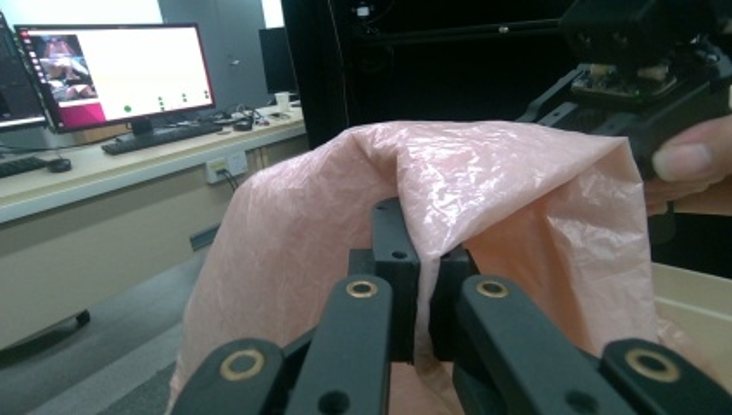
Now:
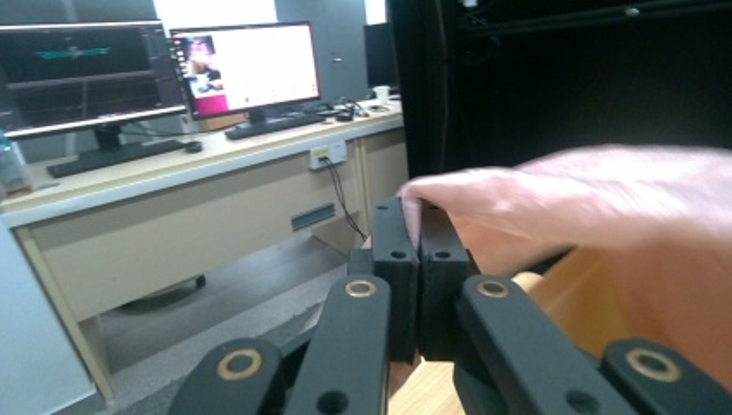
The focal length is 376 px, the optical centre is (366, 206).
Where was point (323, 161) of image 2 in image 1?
[222, 174]
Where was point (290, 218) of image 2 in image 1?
[189, 237]
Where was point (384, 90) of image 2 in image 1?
[284, 97]
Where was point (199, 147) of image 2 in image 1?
[67, 165]
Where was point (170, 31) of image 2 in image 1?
[15, 28]
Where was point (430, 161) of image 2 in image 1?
hidden
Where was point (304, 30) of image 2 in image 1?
[191, 32]
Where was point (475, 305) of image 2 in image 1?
on the gripper
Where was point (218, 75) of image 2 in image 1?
[89, 80]
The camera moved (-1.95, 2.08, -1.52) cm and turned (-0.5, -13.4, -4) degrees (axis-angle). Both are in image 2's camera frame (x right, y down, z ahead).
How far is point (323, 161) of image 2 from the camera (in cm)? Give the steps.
Match in image 1: (222, 174)
Lens distortion: small
Corrected for the turn = (222, 174) rotated by (0.5, 13.4, 4) degrees = (318, 166)
Parallax in x = 318 - 323 = -5 px, too small to triangulate
Depth ≈ 153.2 cm
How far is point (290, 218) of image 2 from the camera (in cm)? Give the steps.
Match in image 1: (189, 237)
Lens distortion: small
Corrected for the turn = (189, 237) rotated by (0.5, 13.4, 4) degrees = (286, 223)
Parallax in y = 223 - 218 = 5 px, too small to triangulate
Depth ≈ 154.2 cm
